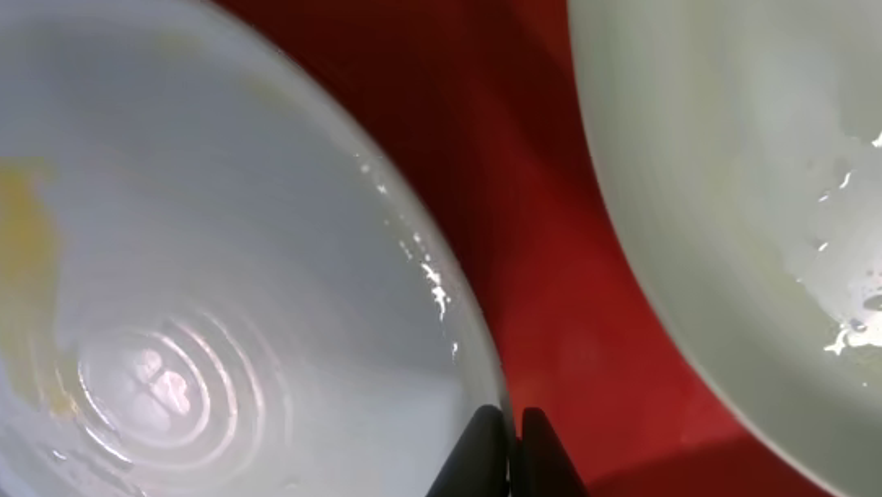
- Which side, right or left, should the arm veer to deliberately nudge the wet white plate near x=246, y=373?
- left
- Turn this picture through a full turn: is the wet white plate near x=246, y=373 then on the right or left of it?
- left
